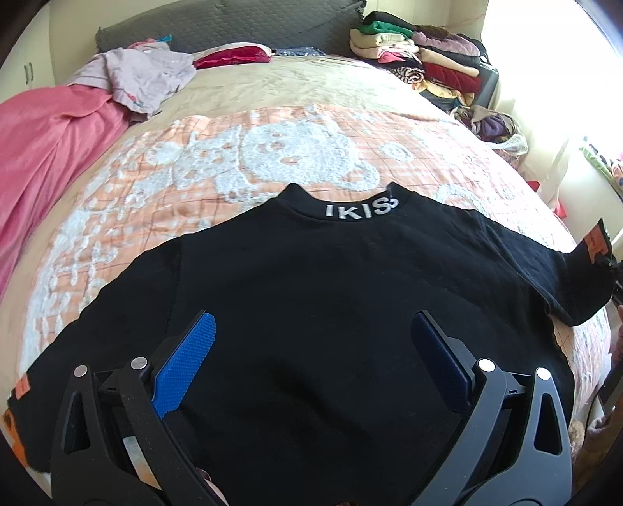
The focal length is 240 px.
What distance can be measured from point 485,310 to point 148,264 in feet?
1.078

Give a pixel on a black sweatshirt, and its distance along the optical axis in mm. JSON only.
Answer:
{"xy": [319, 296], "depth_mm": 189}

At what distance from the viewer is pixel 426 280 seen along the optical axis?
206 millimetres

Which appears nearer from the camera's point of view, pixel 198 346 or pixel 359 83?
pixel 198 346

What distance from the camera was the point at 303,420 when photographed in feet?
0.427

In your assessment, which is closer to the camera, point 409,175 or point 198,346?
point 198,346

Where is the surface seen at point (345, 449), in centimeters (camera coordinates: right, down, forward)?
(2.3, 13.2, 11.5)

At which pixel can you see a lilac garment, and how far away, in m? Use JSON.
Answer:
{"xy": [144, 78], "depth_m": 0.497}

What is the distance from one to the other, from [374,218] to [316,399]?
18.4cm

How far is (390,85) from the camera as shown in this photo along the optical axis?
0.779 meters

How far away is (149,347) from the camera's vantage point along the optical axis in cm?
14.3

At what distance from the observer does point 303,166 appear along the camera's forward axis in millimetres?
324

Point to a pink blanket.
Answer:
[43,148]

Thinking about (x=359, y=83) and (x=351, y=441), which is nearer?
(x=351, y=441)

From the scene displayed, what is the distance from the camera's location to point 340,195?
288 millimetres

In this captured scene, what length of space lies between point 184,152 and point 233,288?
29.2 cm

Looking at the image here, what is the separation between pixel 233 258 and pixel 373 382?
152mm

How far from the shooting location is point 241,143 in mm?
359

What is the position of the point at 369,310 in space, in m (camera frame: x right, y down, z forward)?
(0.047, 0.050, 0.185)

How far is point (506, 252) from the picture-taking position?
23.1 centimetres
